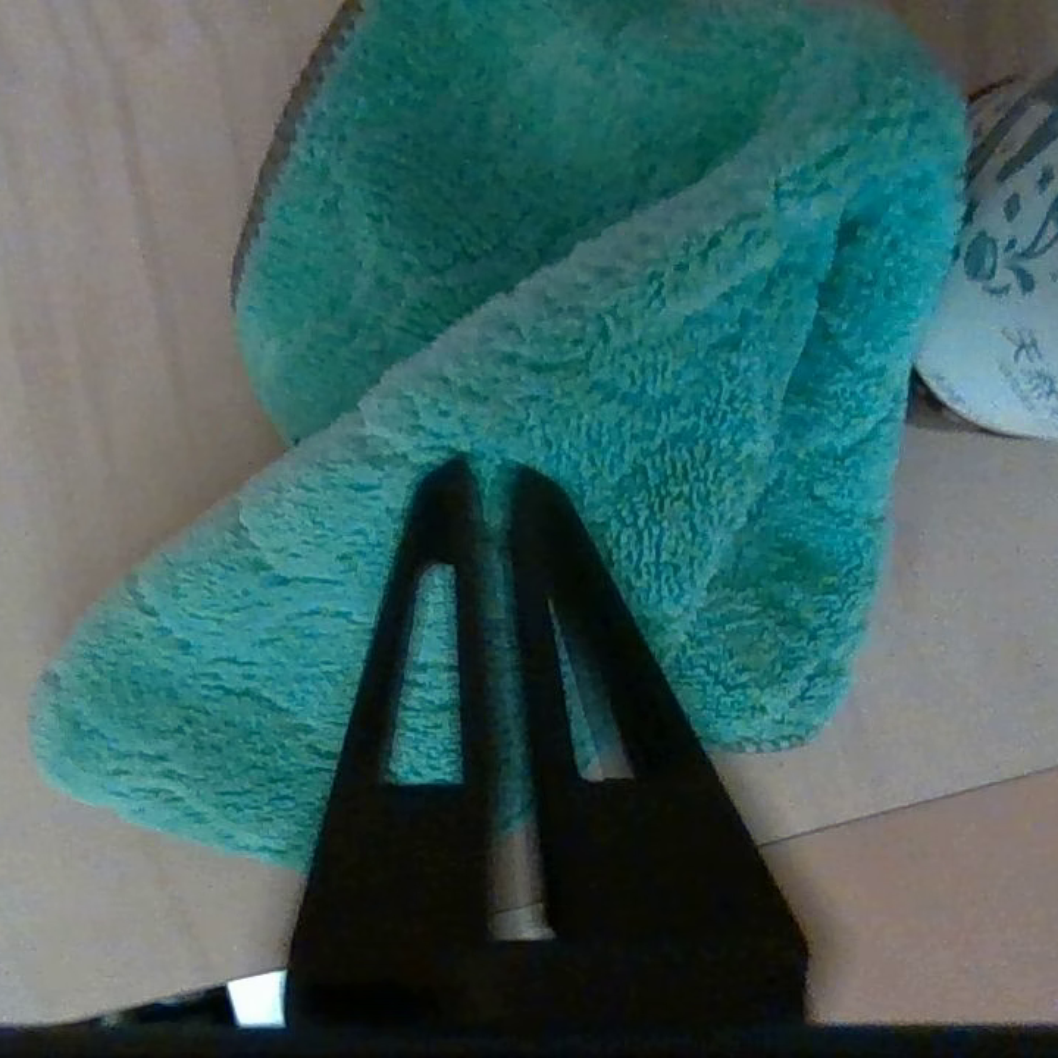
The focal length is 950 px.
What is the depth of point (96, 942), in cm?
22.1
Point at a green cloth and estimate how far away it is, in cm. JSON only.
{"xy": [598, 259], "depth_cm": 12.5}
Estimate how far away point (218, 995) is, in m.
0.229
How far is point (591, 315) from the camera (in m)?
0.124
